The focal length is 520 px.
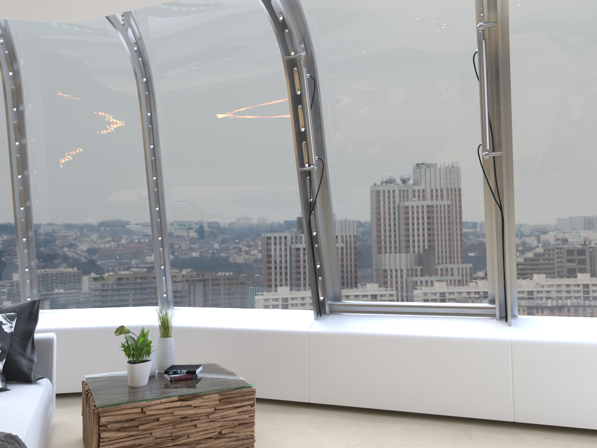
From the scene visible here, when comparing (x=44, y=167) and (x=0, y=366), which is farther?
(x=44, y=167)

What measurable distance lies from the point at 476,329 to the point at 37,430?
297cm

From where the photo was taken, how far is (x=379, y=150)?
13.9 feet

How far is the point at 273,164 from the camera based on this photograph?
15.0 feet

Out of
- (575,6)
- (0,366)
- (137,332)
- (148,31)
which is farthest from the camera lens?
(137,332)

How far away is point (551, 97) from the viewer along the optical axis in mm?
3712

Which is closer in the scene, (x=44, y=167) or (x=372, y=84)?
(x=372, y=84)

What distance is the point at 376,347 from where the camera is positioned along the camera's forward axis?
4.03m

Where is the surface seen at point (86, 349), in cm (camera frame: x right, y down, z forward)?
(-192, 114, 468)

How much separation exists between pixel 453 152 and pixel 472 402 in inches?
73.9

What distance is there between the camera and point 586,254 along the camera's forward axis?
153 inches

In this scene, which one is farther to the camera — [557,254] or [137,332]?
[137,332]

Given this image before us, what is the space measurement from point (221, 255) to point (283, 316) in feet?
2.92

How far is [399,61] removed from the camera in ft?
13.1

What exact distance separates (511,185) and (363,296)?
5.06ft

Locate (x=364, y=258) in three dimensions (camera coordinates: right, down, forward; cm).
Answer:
(57, 30, 449)

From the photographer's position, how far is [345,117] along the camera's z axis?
4.26 meters

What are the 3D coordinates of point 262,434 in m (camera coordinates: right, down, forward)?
(-0.25, 1.48, 3.64)

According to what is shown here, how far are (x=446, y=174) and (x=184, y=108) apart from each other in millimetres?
2412

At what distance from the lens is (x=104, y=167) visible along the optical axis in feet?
16.1

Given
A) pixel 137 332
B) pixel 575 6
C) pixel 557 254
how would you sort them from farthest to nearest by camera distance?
pixel 137 332
pixel 557 254
pixel 575 6

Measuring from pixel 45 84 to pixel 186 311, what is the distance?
2.44 m

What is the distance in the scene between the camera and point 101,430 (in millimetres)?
2917
